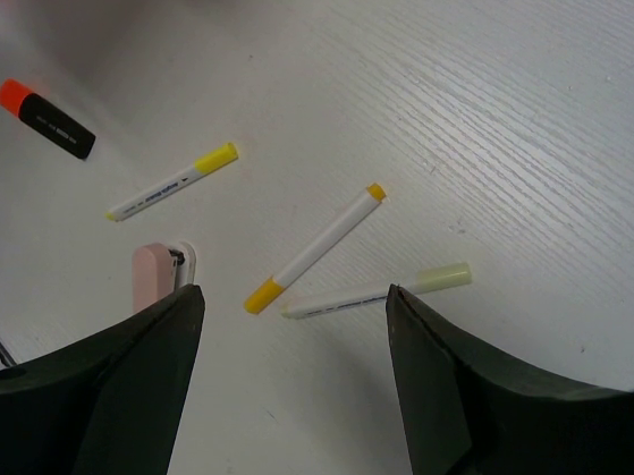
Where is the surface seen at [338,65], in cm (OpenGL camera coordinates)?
(1.4, 11.2, -29.0)

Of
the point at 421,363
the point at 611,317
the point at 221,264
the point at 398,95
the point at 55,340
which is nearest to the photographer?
the point at 421,363

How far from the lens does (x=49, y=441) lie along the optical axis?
0.063 metres

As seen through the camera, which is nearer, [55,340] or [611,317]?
[611,317]

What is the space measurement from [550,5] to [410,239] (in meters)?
0.151

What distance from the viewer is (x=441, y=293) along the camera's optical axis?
0.872 feet

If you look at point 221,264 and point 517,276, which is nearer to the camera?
point 517,276

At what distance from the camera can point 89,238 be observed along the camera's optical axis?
366mm

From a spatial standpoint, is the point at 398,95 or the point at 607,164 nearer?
the point at 607,164

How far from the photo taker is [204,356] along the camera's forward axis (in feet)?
1.066

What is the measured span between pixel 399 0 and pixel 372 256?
0.524 feet

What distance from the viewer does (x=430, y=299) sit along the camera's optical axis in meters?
0.268

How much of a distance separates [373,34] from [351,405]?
0.237 meters

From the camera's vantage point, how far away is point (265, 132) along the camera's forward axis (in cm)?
30.8

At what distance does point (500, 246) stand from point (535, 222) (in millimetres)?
23

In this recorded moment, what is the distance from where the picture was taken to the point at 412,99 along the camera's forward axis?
0.273m

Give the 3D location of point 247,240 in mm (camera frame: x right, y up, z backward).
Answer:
(-49, -3, -312)

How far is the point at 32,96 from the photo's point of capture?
37.3 cm

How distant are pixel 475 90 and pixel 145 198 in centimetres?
24.6

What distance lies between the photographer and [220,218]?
12.62 inches

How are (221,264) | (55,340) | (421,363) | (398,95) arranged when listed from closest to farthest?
1. (421,363)
2. (398,95)
3. (221,264)
4. (55,340)

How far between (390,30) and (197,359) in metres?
0.263

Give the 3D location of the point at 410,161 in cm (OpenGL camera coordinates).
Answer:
(5.7, 4.6, -27.3)
